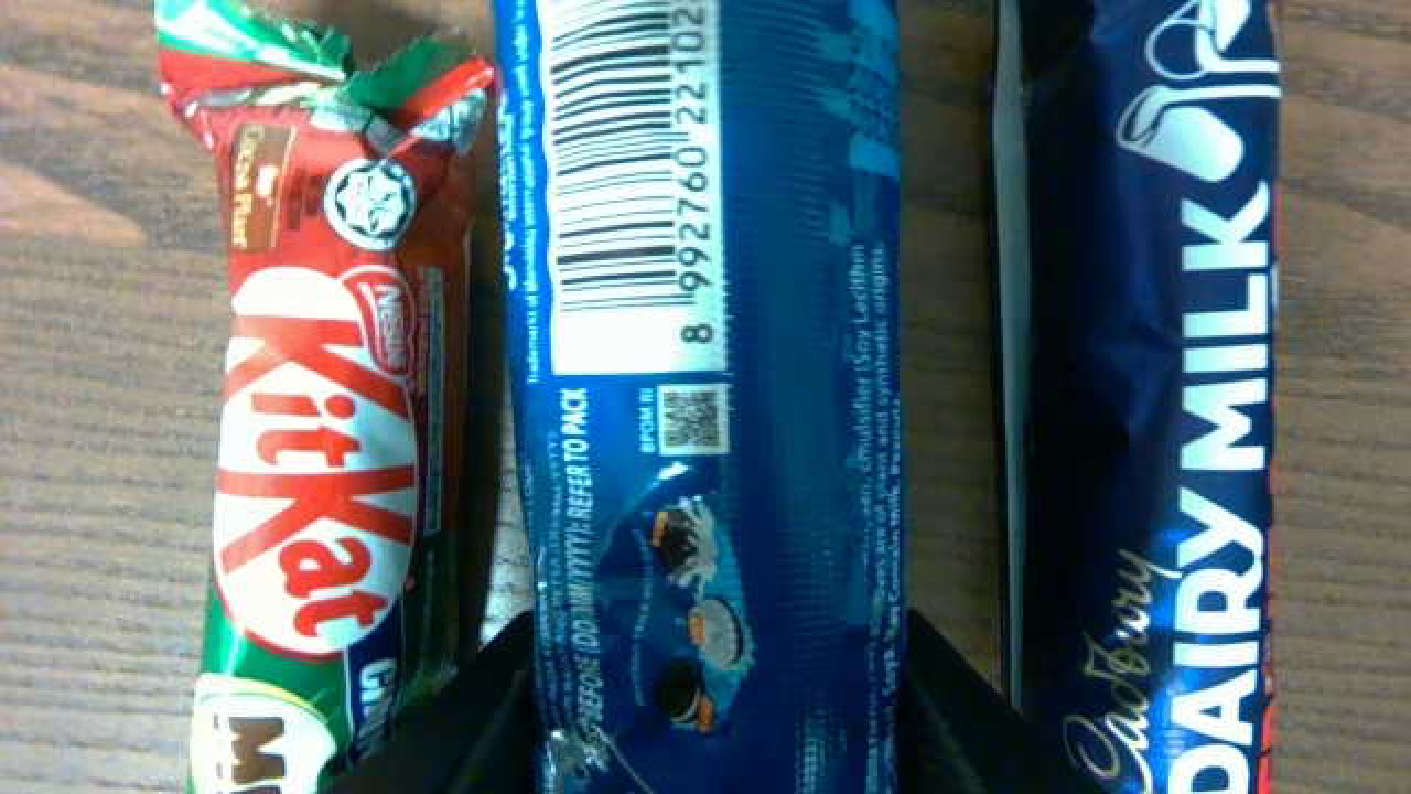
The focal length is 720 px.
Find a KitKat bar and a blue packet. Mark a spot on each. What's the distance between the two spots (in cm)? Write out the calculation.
KitKat bar: at (336, 142), depth ≈ 7.5 cm
Blue packet: at (702, 162), depth ≈ 5.9 cm
Offset in the image plane ≈ 4.0 cm
Depth offset = 7.5 - 5.9 = 1.6 cm
Straight-line distance = sqrt(offset in the image plane^2 + depth offset^2) = sqrt(4.0^2 + 1.6^2) = 4.3 cm
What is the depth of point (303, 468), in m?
0.07
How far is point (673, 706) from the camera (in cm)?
6.4
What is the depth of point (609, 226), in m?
0.06
